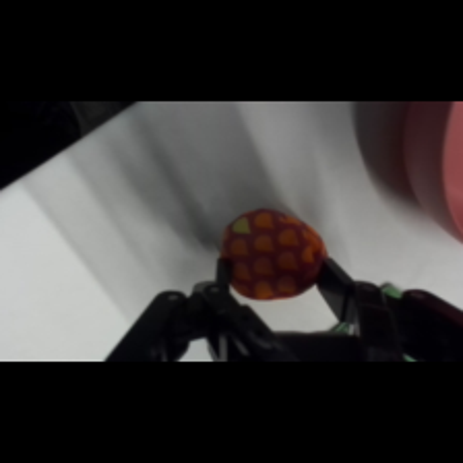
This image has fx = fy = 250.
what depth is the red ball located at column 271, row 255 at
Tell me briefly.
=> The camera is 14.4 cm from the red ball located at column 271, row 255.
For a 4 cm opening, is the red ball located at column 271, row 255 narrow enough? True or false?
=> False
